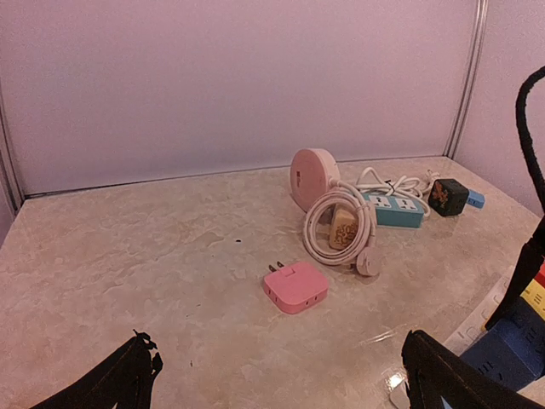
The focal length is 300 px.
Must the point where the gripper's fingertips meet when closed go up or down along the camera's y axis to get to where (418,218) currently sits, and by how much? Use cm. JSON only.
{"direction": "up", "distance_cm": 2.8}

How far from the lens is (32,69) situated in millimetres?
362

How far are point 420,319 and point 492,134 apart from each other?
748 mm

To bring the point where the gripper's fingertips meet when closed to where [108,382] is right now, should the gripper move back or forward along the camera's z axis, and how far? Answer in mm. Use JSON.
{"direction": "back", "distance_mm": 29}

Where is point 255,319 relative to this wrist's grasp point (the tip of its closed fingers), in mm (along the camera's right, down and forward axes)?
(-20, 69, 204)

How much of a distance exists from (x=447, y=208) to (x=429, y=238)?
9.9 centimetres

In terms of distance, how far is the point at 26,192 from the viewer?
465 mm

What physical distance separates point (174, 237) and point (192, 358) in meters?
0.19

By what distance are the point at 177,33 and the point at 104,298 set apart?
1.408ft

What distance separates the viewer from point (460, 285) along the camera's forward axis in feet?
1.17

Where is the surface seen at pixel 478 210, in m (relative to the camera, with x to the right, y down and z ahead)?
(0.446, 0.013, 0.553)

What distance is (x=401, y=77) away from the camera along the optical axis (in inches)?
26.35

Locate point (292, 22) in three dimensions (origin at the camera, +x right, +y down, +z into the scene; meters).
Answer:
(0.037, -0.352, 0.508)

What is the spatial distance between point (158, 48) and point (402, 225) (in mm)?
512

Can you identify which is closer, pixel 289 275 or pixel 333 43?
pixel 289 275

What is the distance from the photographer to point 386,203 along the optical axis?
47.6 centimetres

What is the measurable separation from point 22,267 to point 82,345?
6.72 inches

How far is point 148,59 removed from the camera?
447 millimetres

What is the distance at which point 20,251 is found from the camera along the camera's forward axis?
32.5 cm

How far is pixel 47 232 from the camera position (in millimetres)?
369

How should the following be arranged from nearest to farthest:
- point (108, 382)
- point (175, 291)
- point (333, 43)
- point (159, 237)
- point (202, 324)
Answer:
point (108, 382) < point (202, 324) < point (175, 291) < point (159, 237) < point (333, 43)

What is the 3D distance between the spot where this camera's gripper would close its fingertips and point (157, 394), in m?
0.19

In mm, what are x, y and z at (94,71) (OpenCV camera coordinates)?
(-307, -229, 416)

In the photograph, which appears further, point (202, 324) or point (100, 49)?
point (100, 49)

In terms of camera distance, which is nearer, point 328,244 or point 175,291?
point 175,291

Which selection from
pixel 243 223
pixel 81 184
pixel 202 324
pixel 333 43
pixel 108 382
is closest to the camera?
pixel 108 382

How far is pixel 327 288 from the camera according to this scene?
32.7cm
